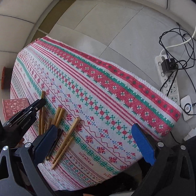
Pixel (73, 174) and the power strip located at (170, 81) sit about 45 cm from each other.
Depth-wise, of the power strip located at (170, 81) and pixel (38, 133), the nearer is pixel (38, 133).
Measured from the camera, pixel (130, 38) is 34 cm away.
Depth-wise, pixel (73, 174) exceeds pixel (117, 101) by 6 cm.
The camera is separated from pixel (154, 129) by 11 cm.
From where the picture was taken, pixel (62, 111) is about 17 cm away.
